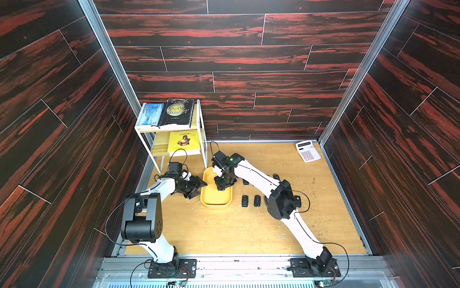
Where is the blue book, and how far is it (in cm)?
(151, 115), 87.0 cm
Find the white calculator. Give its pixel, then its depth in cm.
(307, 149), 116.0 cm
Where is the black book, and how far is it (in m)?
(174, 111), 0.880 m
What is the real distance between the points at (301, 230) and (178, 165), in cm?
57.1
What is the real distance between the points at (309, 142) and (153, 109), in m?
0.98
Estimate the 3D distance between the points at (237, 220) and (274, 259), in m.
0.24
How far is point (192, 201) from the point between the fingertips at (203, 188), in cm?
9.7
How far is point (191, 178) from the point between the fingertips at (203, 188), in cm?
10.6
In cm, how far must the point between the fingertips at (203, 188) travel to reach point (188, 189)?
12.2
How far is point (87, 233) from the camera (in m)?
0.69
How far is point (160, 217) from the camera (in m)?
0.51
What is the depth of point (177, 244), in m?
0.82
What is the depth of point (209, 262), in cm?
78.0
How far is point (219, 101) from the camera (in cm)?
100.1
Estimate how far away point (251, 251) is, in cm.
79.9
